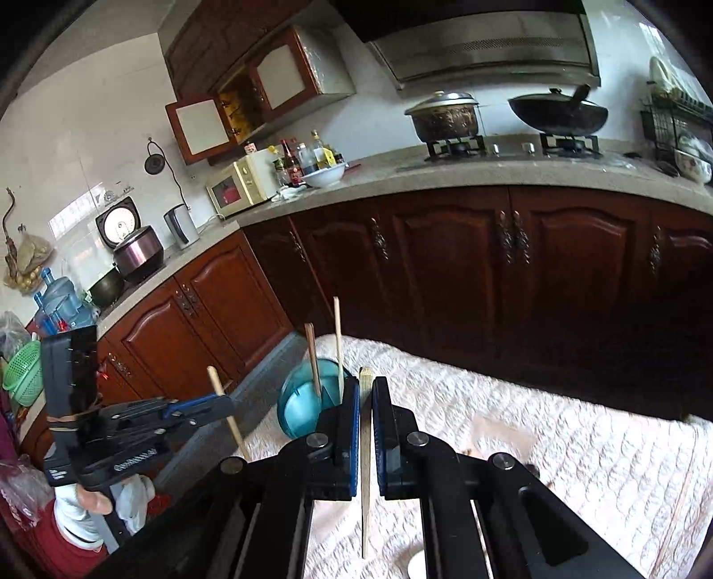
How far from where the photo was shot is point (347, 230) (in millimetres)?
915

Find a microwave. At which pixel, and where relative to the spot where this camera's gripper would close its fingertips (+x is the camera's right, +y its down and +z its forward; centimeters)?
(241,183), offset (-64.6, -76.8, 115.2)

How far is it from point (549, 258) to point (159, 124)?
7.071 feet

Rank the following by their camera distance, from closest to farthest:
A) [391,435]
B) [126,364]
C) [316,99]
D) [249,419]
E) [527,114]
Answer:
[391,435]
[527,114]
[126,364]
[316,99]
[249,419]

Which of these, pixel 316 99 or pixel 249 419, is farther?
pixel 249 419

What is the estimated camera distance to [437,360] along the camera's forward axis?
3.589 feet

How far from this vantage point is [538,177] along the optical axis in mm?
466

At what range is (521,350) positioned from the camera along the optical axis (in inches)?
32.19

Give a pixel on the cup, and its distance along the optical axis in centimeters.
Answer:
(303, 400), 39.7 centimeters

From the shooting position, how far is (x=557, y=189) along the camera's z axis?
0.47m

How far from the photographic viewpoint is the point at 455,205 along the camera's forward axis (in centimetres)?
65.7

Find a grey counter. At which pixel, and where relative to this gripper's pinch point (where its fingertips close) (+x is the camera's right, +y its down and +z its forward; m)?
(402,178), offset (0.115, -0.408, 0.540)

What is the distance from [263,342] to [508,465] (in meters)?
1.51

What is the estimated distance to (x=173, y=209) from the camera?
3.580 ft

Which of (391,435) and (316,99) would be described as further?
(316,99)

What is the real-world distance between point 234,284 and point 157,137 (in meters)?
1.20

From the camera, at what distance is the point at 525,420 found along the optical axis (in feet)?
1.01

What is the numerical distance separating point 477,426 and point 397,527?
0.18 meters

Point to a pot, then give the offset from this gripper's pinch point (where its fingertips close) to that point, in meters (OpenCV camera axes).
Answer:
(445,115), offset (0.256, -0.637, 0.498)

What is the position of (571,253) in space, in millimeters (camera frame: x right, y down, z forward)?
(543, -163, 537)

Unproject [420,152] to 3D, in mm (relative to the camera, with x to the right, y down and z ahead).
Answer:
(277, -746, 1068)

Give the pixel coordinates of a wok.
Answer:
[557, 112]
